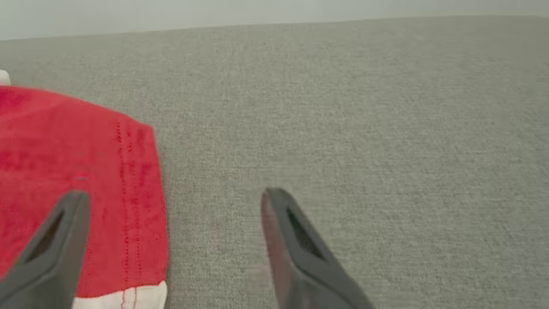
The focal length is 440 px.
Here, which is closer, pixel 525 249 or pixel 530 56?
pixel 525 249

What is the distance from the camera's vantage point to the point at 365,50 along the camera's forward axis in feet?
1.22

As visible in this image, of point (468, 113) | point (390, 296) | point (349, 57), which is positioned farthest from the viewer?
point (349, 57)

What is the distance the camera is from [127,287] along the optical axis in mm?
169

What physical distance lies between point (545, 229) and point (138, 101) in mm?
239

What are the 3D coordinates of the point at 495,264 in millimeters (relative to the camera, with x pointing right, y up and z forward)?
(93, -47, 200)

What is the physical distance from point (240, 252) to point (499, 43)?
30.4 centimetres

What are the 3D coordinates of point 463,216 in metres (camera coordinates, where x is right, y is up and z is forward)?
(0.087, -0.030, 0.220)

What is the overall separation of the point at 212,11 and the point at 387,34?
0.896ft

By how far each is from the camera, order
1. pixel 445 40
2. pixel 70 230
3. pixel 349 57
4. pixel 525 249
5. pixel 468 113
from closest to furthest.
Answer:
pixel 70 230
pixel 525 249
pixel 468 113
pixel 349 57
pixel 445 40

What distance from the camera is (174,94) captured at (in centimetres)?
30.0

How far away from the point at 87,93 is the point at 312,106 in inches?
6.27

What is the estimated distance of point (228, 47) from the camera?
0.38m

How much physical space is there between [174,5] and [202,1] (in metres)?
0.04

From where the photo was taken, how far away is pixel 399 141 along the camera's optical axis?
10.47 inches

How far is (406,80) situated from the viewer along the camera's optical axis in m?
0.33

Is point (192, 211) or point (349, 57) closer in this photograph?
point (192, 211)

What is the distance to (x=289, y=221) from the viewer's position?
3.97 inches

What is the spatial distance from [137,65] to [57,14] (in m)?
0.33

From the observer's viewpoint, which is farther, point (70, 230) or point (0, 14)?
point (0, 14)

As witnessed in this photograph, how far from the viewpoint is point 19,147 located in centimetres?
18.7

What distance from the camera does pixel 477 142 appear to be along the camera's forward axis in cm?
26.8

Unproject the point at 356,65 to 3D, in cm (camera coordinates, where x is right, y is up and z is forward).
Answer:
(5.8, 6.6, 34.6)
